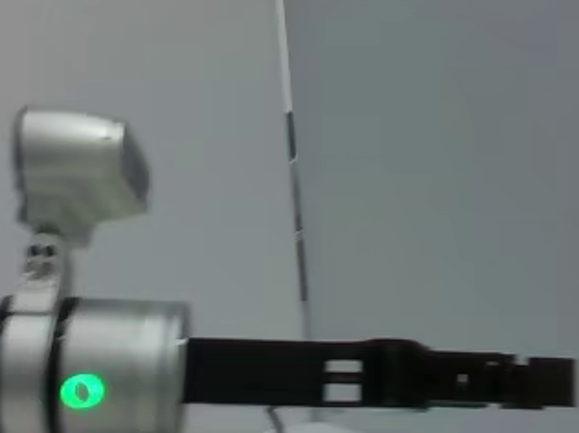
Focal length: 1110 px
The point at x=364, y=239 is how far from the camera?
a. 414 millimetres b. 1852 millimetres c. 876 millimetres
c. 876 millimetres
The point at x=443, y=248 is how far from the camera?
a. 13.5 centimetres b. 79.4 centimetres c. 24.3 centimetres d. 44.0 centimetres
b. 79.4 centimetres
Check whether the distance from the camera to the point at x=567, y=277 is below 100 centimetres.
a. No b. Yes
b. Yes
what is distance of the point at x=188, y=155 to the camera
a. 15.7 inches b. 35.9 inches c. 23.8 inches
b. 35.9 inches
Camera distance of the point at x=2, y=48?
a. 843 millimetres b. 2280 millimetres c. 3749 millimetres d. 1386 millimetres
a. 843 millimetres
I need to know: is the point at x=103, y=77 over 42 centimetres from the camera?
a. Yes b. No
a. Yes
